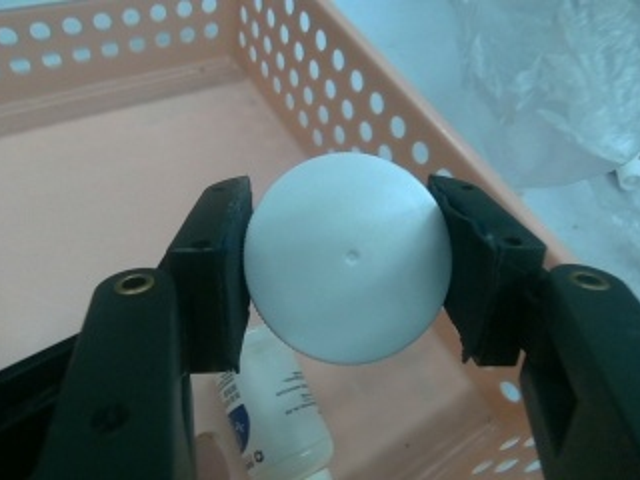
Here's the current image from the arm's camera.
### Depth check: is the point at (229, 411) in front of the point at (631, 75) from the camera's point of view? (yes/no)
Yes

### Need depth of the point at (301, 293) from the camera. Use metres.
0.081 m

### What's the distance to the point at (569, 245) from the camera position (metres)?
0.248 m

